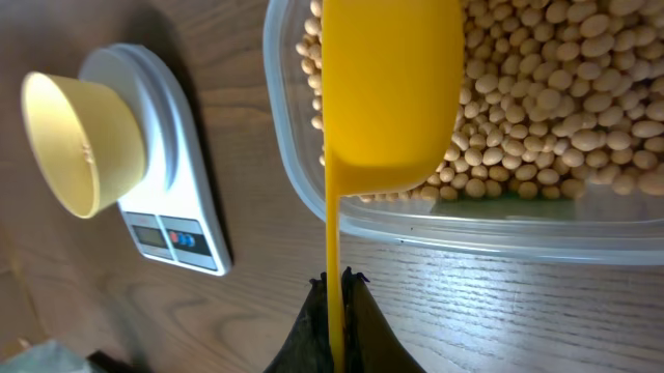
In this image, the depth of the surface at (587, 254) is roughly 9.9 cm.
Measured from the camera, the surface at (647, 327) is 15.7 cm away.
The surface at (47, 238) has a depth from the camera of 64.3 cm.
